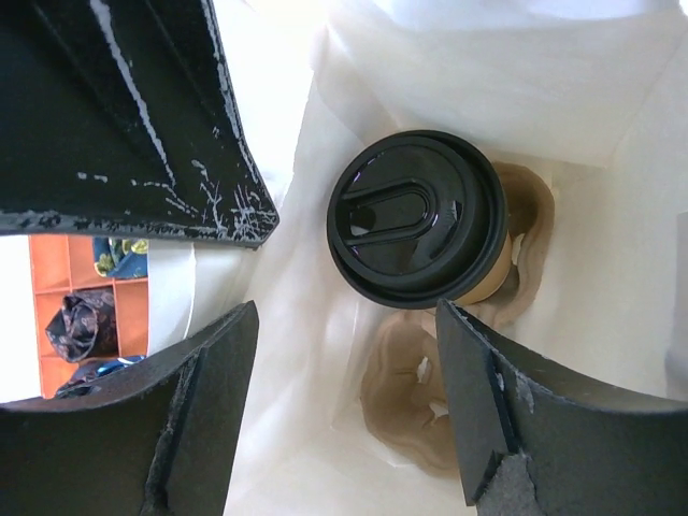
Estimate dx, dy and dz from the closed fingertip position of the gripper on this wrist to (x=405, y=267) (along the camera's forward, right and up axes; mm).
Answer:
(61, 29, 15)

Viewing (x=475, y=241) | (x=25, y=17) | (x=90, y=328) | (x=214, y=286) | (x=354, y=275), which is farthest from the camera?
(x=90, y=328)

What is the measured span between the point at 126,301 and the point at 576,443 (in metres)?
0.493

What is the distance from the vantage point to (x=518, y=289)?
0.946ft

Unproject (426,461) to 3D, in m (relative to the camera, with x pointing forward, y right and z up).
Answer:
(0.312, 0.056, -0.151)

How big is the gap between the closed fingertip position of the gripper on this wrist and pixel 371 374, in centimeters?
20.5

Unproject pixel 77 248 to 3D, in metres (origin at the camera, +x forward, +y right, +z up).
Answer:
(0.504, -0.329, 0.013)

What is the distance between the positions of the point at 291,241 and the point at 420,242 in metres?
0.063

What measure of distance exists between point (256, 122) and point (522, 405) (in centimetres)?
10.9

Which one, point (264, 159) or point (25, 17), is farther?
point (264, 159)

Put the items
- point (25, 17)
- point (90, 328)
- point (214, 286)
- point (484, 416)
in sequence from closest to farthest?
1. point (25, 17)
2. point (484, 416)
3. point (214, 286)
4. point (90, 328)

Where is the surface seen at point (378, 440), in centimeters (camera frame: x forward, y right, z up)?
(32.4, 2.2, -13.9)

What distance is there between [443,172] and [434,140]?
1.9 cm

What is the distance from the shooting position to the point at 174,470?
0.262 ft

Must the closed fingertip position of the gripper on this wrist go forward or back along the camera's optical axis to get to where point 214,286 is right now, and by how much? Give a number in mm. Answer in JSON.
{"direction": "back", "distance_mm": 29}

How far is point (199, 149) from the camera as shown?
0.098m

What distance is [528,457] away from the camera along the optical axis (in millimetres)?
74

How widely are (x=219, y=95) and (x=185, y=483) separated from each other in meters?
0.085

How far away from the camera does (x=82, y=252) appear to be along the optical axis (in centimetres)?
50.6

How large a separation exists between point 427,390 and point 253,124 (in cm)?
27.0

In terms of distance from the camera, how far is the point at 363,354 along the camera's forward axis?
333 mm

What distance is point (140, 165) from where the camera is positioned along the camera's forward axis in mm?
85

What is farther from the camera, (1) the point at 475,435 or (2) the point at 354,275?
(2) the point at 354,275

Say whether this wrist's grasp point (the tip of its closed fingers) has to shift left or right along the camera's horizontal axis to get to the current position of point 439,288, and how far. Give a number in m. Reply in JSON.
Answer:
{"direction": "right", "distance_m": 0.046}

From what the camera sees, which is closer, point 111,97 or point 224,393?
point 111,97

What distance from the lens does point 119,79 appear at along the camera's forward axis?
7.7 cm

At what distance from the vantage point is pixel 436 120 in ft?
0.742
